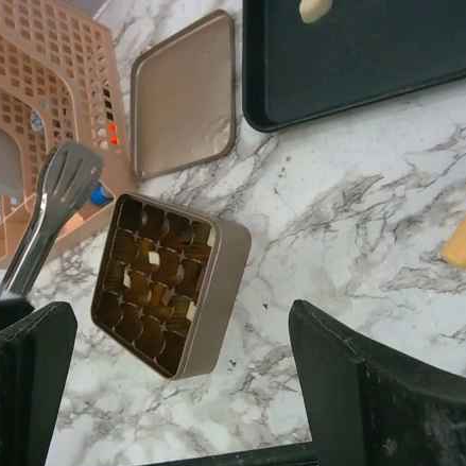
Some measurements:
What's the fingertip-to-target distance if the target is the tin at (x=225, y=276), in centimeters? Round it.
30 cm away.
